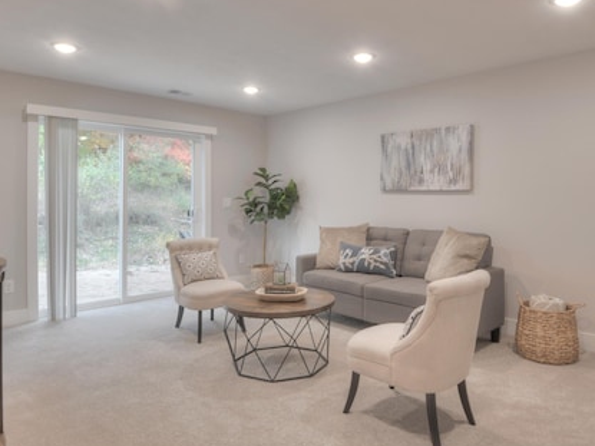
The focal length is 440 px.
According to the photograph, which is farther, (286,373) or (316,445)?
(286,373)

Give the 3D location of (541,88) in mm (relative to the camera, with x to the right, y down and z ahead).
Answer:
(2155, -1190, 3635)

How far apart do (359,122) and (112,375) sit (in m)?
3.62

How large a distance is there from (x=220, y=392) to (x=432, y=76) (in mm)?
3415

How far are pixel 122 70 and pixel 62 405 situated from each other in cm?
300

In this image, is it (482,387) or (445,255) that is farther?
(445,255)

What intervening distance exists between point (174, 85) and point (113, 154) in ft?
3.71

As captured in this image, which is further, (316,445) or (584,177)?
(584,177)

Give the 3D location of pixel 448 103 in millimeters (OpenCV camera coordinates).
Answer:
(1554, -1225, 4338)

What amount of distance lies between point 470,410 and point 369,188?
3.11 meters

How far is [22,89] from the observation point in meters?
4.66

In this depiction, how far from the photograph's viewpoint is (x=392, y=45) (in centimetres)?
340

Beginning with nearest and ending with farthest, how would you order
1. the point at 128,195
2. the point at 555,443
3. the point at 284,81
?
1. the point at 555,443
2. the point at 284,81
3. the point at 128,195

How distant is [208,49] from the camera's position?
12.0ft

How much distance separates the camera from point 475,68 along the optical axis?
155 inches

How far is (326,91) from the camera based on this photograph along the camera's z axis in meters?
4.98

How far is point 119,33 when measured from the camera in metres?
3.38

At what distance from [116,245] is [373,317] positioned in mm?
3180

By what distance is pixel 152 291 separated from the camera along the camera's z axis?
18.8 feet

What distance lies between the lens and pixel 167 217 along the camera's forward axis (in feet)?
19.1

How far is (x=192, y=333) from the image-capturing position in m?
4.24

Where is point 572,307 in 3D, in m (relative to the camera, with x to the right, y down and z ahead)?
(2.19, 0.67, 3.34)

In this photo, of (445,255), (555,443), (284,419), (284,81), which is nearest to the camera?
(555,443)
